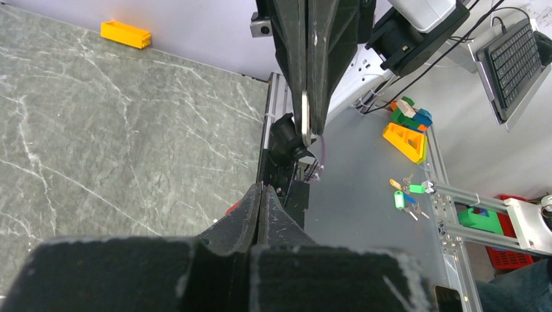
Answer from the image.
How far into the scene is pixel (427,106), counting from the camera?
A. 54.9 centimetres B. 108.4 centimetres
B
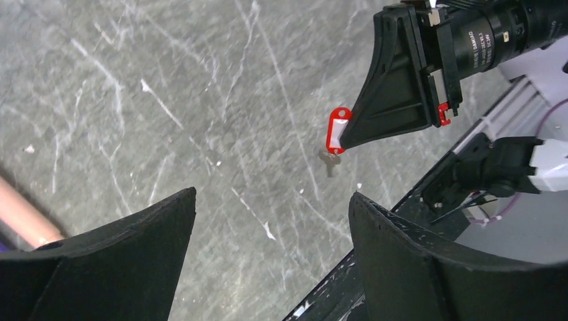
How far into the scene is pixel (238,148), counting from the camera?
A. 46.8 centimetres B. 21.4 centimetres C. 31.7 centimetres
A
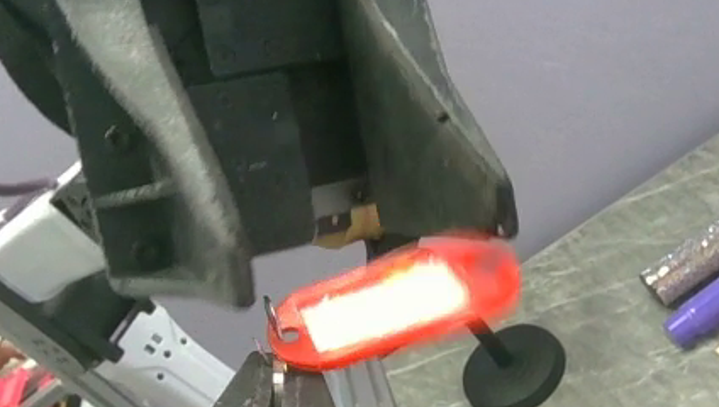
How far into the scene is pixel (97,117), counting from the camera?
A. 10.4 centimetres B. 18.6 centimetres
B
